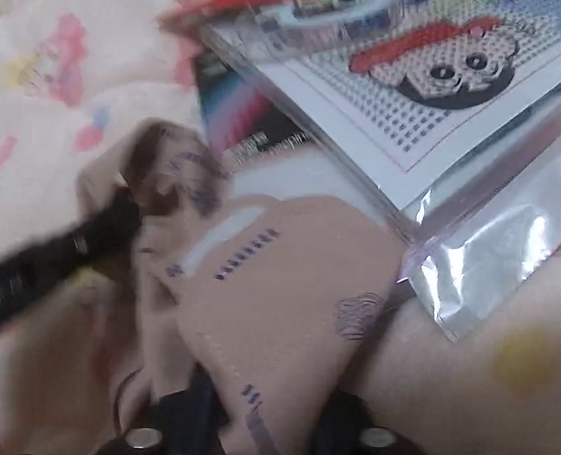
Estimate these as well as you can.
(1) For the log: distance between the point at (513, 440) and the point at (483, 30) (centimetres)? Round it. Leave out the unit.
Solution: 13
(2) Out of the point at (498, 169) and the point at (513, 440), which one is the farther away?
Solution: point at (498, 169)
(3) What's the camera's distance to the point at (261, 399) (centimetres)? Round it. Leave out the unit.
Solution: 8
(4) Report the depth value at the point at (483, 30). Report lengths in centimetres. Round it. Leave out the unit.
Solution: 12
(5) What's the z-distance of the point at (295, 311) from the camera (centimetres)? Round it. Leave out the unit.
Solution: 10
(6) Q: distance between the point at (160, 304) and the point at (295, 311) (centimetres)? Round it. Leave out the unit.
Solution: 4
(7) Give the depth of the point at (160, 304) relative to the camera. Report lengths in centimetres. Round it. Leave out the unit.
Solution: 11
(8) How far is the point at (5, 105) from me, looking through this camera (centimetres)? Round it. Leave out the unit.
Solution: 26
